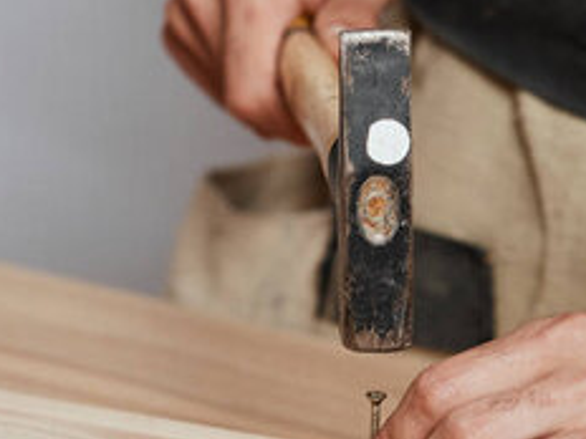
the spot at (549, 233) vs the hammer @ (362, 172) depth delta - 0.32 m
the spot at (445, 137) depth - 1.33 m
range to the spot at (556, 220) - 1.27 m
measured depth of the spot at (521, 69) - 1.28 m
real distance the spot at (445, 137) to the hammer @ (362, 172) - 0.38 m
real distance the spot at (556, 220) to the spot at (521, 69) - 0.07 m
